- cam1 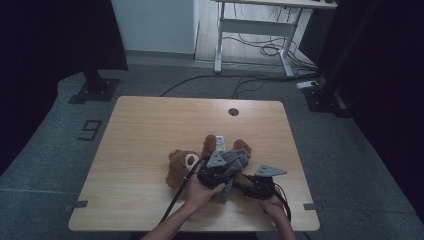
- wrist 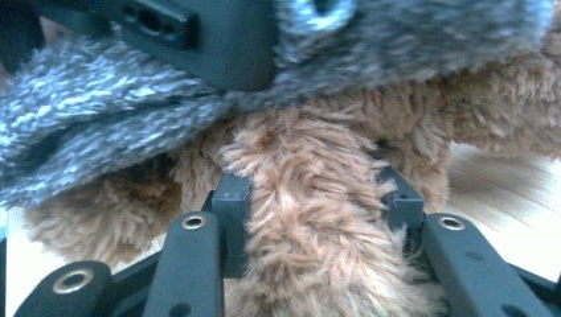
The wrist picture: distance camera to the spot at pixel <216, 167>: 9 cm.
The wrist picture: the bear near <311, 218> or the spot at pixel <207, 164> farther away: The spot at pixel <207, 164>.
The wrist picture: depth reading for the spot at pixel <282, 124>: 8 cm.
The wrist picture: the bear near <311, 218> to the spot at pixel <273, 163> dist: 2 cm.
